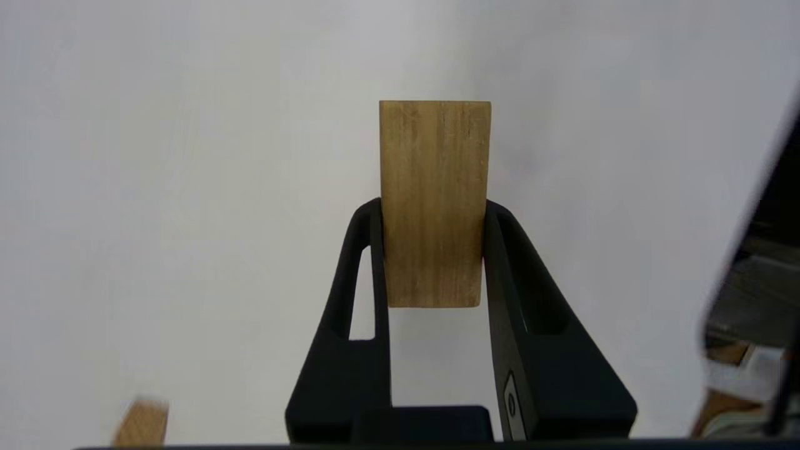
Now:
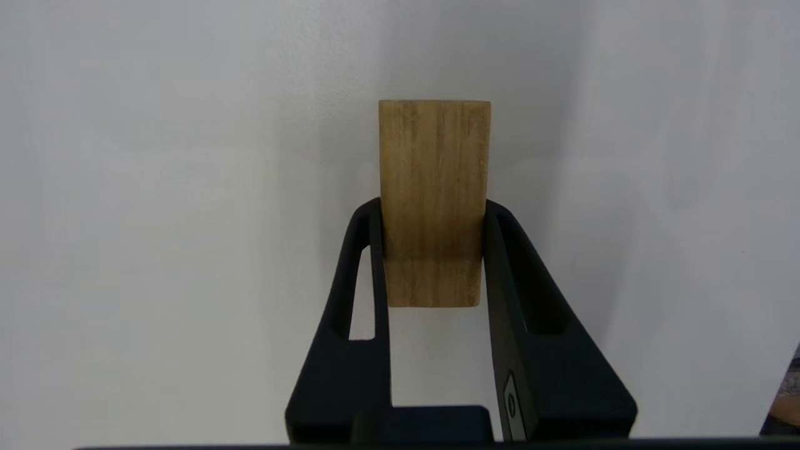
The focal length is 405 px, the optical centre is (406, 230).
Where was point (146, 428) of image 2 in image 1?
[336, 190]
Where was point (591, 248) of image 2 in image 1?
[628, 120]
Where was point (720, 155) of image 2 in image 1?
[704, 79]
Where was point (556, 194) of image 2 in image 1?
[613, 83]
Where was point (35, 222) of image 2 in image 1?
[332, 39]
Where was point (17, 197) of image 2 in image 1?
[329, 24]
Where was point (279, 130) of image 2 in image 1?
[478, 16]
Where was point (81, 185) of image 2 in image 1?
[365, 24]
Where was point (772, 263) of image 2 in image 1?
[729, 154]
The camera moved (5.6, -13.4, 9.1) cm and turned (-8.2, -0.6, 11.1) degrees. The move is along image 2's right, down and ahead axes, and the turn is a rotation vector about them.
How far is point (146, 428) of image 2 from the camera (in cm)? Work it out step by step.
Same point in image 1: (336, 190)
Lens distortion: small
With the camera's turn undone = (336, 190) rotated by (8.2, 0.6, -11.1) degrees = (327, 145)
Shift in y = 145 - 428 = -283 px
Pixels from centre = 145 - 230 = -85 px
Depth = (focal length · move down - pixels from centre · move ahead) / shift = (405 · (-13.4) - (-85) · 9.1) / (-283) = (-5427 - (-773.5)) / (-283) = -4653.5 / (-283) = 16.4 cm
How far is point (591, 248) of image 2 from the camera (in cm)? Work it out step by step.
Same point in image 1: (628, 120)
Lens distortion: small
With the camera's turn undone = (628, 120) rotated by (8.2, 0.6, -11.1) degrees = (614, 9)
Shift in y = 9 - 248 = -239 px
Pixels from centre = 9 - 230 = -221 px
Depth = (focal length · move down - pixels from centre · move ahead) / shift = (405 · (-13.4) - (-221) · 9.1) / (-239) = (-5427 - (-2011.1)) / (-239) = -3415.9 / (-239) = 14.3 cm
